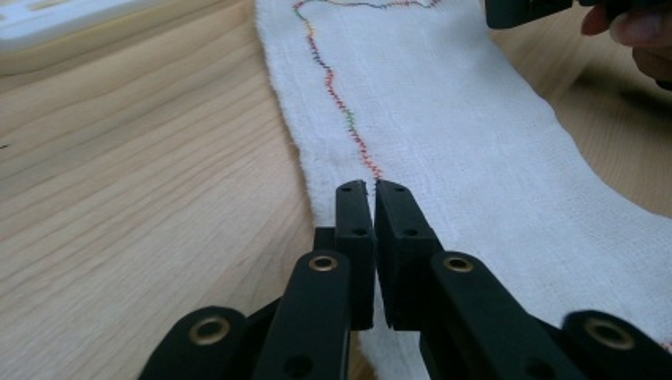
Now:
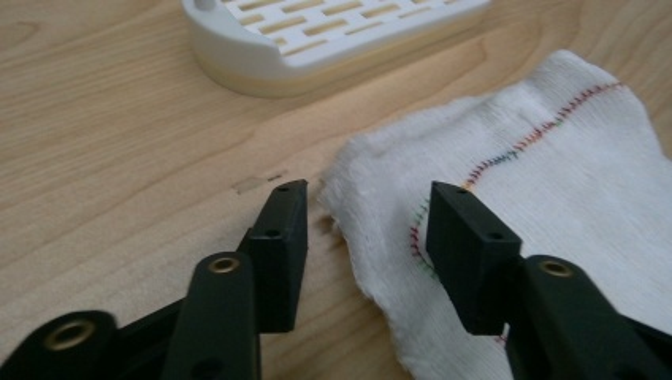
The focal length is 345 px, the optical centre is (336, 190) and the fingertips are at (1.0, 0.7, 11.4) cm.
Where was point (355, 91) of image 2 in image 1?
[103, 61]
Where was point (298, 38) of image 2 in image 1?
[21, 13]
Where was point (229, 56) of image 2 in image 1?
out of view
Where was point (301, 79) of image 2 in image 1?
[26, 53]
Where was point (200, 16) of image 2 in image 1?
out of view
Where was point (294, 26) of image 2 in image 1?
[17, 2]
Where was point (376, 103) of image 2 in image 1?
[126, 71]
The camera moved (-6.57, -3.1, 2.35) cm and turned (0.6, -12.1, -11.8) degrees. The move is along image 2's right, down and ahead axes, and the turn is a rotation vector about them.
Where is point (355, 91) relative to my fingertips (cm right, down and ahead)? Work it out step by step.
Same point in image 1: (103, 61)
Lens distortion: small
Corrected for the turn = (103, 61) rotated by (-0.6, 12.1, 11.8) degrees = (224, 44)
Parallax in x = 224 - 355 = -131 px
Pixels from centre = 224 - 336 = -112 px
Depth = (focal length * move right - pixels from centre * move ahead) / parallax = (345 * (-6.57) - (-112) * 2.35) / (-131) = (-2266.65 - (-263.2)) / (-131) = -2003.45 / (-131) = 15.3 cm
Right of the camera = (x - centre x) * depth / focal length = (355 - 336) * 15.3 / 345 = 0.8 cm
Down from the camera = (y - centre y) * depth / focal length = (91 - 190) * 15.3 / 345 = -4.4 cm
From the fingertips = (right, down, depth) - fingertips = (0.8, -4.4, 15.3) - (1.0, 0.7, 11.4) = (-0.2, -5.1, 3.9) cm
Between the fingers? no
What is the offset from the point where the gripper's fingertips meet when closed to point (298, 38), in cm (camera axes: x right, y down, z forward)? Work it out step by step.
Same point in image 1: (21, 13)
Lens distortion: small
Corrected for the turn = (21, 13) rotated by (-0.6, 12.1, 11.8) degrees = (169, -4)
Parallax in x = 169 - 298 = -129 px
Pixels from centre = 169 - 336 = -167 px
Depth = (focal length * move right - pixels from centre * move ahead) / parallax = (345 * (-6.57) - (-167) * 2.35) / (-129) = (-2266.65 - (-392.45)) / (-129) = -1874.2 / (-129) = 14.5 cm
Right of the camera = (x - centre x) * depth / focal length = (298 - 336) * 14.5 / 345 = -1.6 cm
Down from the camera = (y - centre y) * depth / focal length = (38 - 190) * 14.5 / 345 = -6.4 cm
From the fingertips = (right, down, depth) - fingertips = (-1.6, -6.4, 14.5) - (1.0, 0.7, 11.4) = (-2.6, -7.1, 3.1) cm
Between the fingers? no
